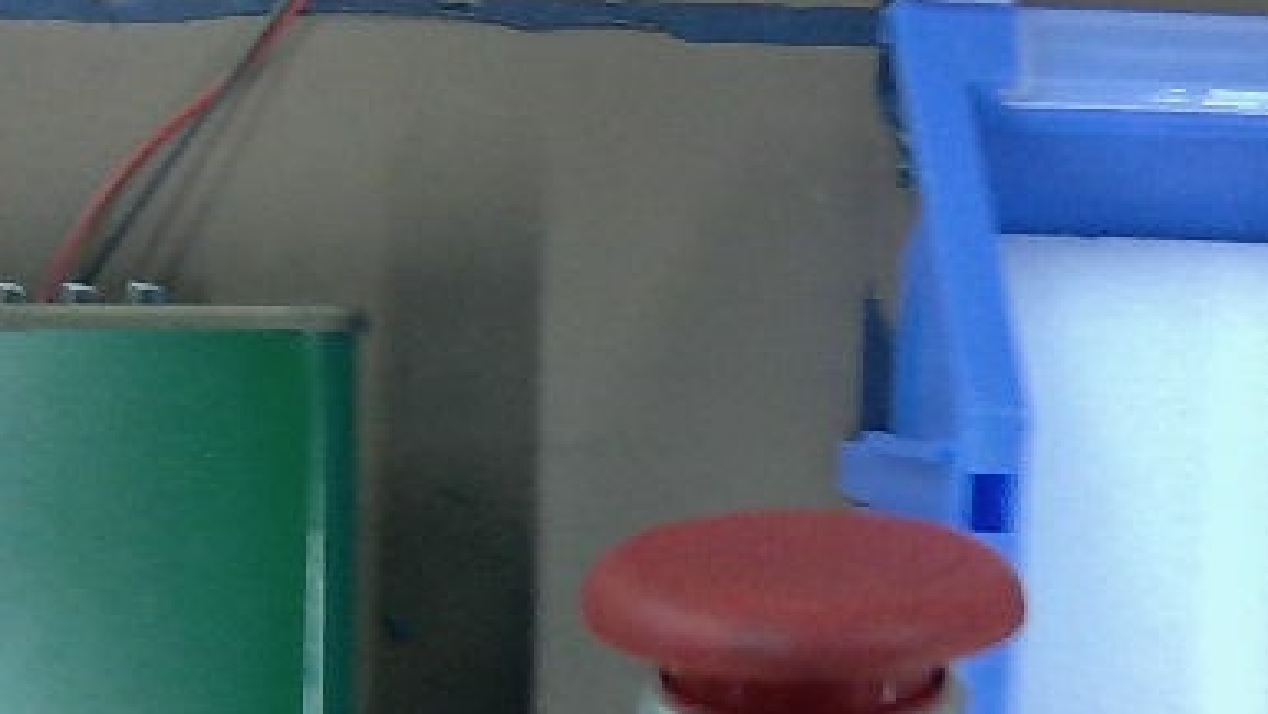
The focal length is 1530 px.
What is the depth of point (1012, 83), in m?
0.329
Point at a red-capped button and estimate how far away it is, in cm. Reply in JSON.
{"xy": [778, 620], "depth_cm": 13.3}
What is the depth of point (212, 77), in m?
0.390
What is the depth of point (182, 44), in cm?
38.9
